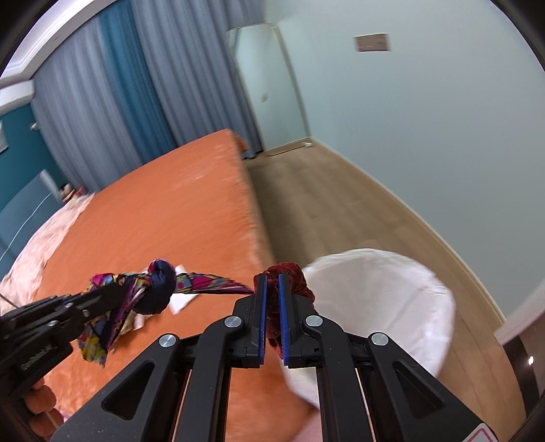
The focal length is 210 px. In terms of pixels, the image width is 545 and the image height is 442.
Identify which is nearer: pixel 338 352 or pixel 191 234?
pixel 338 352

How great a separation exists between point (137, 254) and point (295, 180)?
1293 millimetres

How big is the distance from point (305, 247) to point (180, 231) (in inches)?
26.55

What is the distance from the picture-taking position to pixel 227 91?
167.5 centimetres

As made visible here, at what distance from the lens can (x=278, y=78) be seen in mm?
1736

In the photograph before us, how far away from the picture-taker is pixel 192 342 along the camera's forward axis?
0.240ft

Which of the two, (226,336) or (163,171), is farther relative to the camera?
(163,171)

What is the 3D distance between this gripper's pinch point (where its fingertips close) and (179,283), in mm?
101

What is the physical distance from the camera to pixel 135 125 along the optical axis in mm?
1594

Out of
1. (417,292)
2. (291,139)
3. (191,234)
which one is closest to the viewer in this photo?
(417,292)

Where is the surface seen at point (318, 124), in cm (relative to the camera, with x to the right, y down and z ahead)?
(41.6, -97.2, 176.4)

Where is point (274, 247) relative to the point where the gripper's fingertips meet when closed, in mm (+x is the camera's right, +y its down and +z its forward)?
(2, 62, 1000)

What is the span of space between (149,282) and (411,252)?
3.494 ft

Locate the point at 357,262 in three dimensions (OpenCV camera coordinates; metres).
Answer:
(0.143, 0.057, 0.338)

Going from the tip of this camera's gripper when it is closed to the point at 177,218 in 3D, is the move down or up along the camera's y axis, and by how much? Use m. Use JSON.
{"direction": "up", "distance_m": 0.071}

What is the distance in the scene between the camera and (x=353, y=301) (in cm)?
39.5

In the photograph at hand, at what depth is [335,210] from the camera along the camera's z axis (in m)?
1.23

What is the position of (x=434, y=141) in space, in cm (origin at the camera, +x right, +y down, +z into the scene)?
(68.1, -37.2, 64.5)

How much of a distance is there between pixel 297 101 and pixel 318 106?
17.54 inches

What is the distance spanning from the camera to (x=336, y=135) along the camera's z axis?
153.4 centimetres

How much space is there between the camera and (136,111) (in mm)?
1508

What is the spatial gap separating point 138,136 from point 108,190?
0.70 m

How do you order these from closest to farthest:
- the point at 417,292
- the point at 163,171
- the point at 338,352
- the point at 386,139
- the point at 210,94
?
the point at 338,352, the point at 417,292, the point at 386,139, the point at 163,171, the point at 210,94

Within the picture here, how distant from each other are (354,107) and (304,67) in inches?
30.22

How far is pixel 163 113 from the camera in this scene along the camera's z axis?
5.358ft

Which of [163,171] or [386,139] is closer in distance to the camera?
[386,139]

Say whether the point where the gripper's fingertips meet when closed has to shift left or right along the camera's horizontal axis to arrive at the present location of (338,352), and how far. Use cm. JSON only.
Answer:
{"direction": "right", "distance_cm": 2.2}
